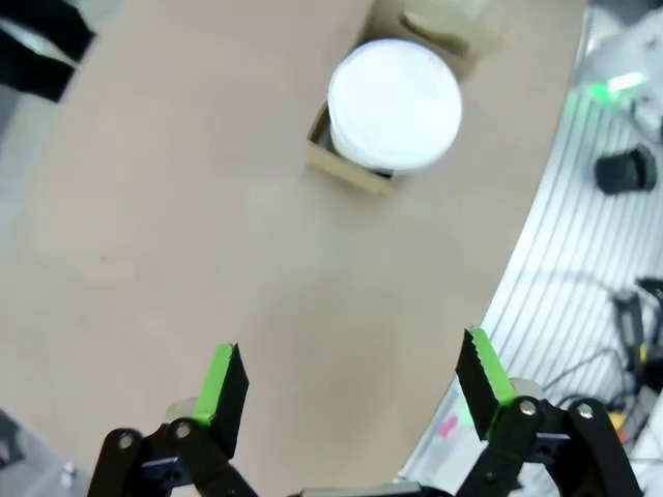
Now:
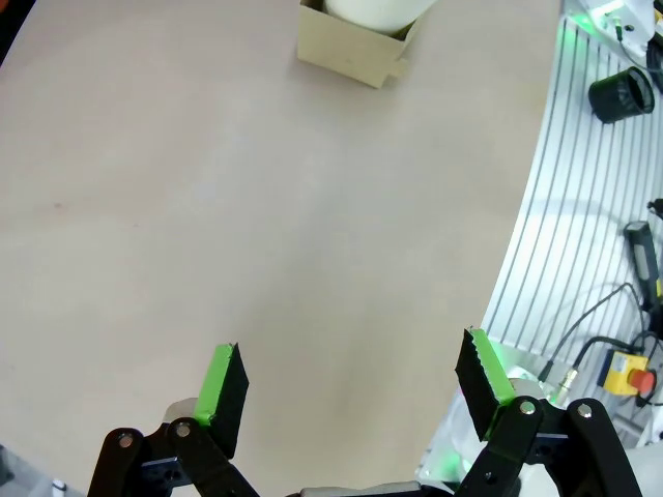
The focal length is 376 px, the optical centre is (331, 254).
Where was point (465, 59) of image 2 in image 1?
[464, 153]
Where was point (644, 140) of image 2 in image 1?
[646, 213]
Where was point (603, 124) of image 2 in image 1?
[605, 197]
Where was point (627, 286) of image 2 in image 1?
[610, 350]
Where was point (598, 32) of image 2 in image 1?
[612, 105]
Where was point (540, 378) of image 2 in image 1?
hidden
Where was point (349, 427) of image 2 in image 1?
[332, 451]
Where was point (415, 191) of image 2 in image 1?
[405, 271]
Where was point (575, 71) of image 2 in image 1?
[583, 145]
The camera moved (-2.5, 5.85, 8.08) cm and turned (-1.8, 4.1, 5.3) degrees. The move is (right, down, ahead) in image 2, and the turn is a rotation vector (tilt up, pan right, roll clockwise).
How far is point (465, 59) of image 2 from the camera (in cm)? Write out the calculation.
Same point in image 1: (464, 153)
Lens distortion: too large to triangulate
Estimated depth ≈ 33.9 cm
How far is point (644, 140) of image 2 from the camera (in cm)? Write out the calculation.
Same point in image 1: (646, 213)
Lens distortion: too large to triangulate
Estimated depth ≈ 53.9 cm
